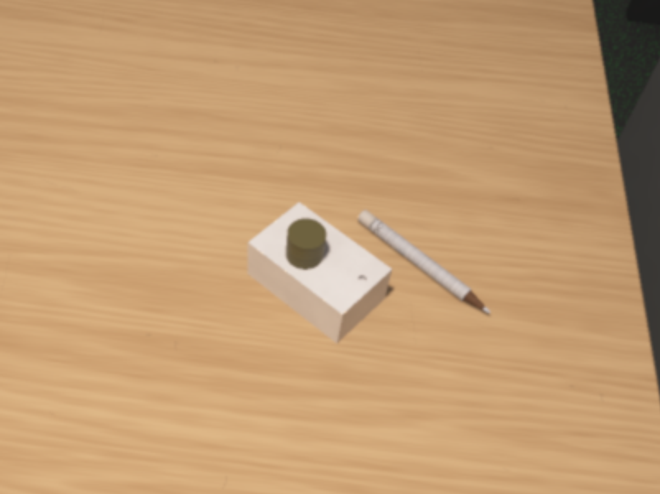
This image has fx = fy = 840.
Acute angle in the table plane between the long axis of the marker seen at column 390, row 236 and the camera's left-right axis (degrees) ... 43 deg
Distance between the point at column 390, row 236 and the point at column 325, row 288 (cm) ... 11 cm
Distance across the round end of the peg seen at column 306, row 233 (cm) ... 3 cm
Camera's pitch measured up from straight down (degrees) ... 39 deg
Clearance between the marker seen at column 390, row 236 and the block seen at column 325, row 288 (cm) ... 5 cm
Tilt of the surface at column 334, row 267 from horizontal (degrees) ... 0 deg
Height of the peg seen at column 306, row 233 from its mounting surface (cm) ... 3 cm
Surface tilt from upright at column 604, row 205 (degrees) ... 90 deg
